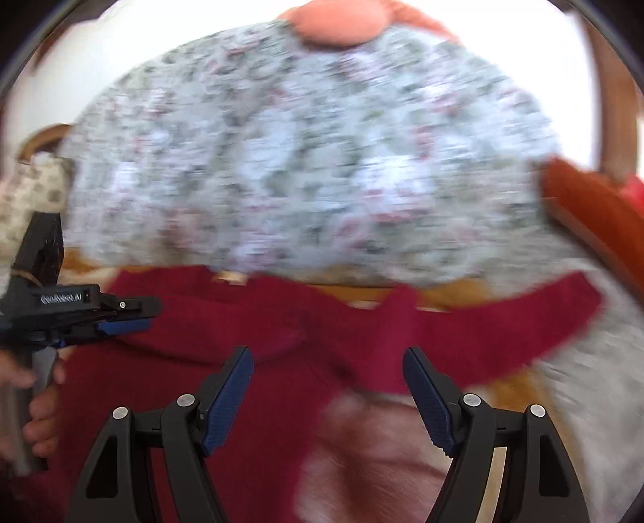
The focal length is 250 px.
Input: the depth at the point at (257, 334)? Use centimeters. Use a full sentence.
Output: The point at (257, 334) sits 27.9 cm from the camera.
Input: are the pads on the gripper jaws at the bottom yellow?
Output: no, they're blue
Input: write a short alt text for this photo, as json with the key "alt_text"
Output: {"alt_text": "black gripper jaws with blue pads over a dark red long-sleeved garment, with floral fabric behind"}
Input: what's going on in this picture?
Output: a dark red long-sleeved garment is spread out in front of some floral fabric, with black gripper jaws in the foreground and a hand holding another gripper on the left.
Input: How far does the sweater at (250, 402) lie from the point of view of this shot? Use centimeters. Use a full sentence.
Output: The estimated depth of the sweater at (250, 402) from the camera is 19.9 cm.
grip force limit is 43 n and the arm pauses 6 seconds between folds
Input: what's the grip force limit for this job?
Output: 43 n
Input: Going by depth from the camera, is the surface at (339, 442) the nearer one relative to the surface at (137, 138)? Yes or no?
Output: Yes.
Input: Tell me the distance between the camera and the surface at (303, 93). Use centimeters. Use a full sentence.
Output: The camera sees the surface at (303, 93) at a depth of 34.4 cm.
